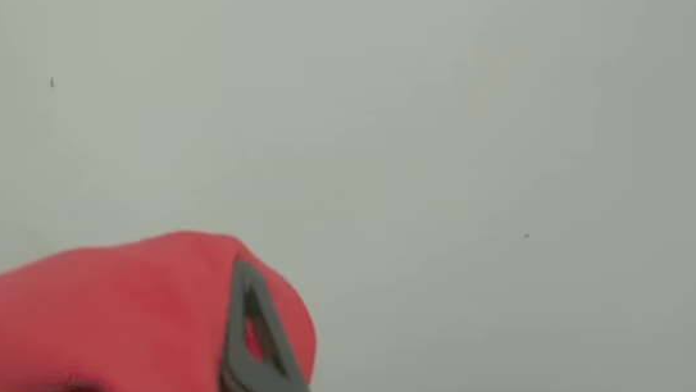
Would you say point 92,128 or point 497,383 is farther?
point 497,383

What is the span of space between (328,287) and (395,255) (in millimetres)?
75

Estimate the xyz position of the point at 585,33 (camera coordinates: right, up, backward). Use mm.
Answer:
(201, 140, -602)

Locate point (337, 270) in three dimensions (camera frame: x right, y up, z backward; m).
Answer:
(-0.012, -0.076, -0.643)

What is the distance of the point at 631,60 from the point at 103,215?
500 mm

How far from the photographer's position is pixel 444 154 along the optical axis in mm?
619

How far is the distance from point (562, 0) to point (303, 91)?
0.774 feet

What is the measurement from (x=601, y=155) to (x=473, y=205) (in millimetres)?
118

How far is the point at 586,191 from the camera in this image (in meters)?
0.626

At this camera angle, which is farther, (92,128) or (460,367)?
(460,367)

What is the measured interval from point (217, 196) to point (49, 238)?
0.171 metres

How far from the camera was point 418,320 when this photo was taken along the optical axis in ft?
2.116

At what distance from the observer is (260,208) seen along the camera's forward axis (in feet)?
2.059

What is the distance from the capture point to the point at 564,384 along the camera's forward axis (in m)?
0.676

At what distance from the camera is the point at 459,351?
2.146ft

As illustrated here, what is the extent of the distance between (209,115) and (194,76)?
0.040 metres

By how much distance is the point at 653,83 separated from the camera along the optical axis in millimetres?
614

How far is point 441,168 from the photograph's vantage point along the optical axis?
61.9cm

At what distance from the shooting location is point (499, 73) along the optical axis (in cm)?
60.3

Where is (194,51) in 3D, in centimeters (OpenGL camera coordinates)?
(-14.3, 13.5, -57.6)
